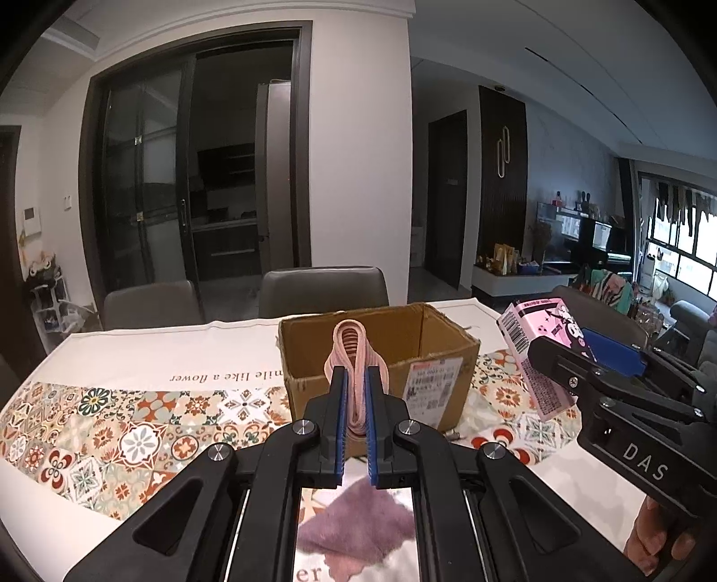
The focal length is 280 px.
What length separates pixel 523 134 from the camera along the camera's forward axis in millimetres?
2125

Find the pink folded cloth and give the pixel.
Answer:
(354,353)

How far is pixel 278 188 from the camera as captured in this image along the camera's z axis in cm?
146.6

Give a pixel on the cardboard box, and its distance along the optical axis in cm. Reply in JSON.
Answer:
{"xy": [396, 379], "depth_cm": 28.7}

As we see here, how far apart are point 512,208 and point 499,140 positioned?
737 millimetres

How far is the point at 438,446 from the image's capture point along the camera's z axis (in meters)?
0.07

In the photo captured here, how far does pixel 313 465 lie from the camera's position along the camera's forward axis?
0.06 meters

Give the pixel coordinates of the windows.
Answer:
(682, 250)

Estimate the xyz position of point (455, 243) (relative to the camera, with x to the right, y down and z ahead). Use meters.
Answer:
(1.163, -0.706, 3.006)

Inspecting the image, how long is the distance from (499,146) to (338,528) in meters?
3.00

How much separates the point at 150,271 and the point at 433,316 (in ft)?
5.78

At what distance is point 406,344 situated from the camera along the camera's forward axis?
45.2cm

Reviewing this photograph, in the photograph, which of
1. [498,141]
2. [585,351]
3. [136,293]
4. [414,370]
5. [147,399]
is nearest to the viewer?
[585,351]

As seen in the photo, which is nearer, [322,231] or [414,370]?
[414,370]

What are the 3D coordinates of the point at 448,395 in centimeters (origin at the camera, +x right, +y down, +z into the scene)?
(12.0, 11.6, 32.6)

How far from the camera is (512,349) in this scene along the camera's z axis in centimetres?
14.3

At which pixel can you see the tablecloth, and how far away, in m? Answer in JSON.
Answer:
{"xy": [134, 430], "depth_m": 0.316}

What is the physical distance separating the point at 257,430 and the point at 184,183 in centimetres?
149.6

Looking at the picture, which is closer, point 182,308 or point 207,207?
point 182,308

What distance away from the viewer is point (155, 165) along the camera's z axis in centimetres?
117.0

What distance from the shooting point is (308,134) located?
124.1 centimetres
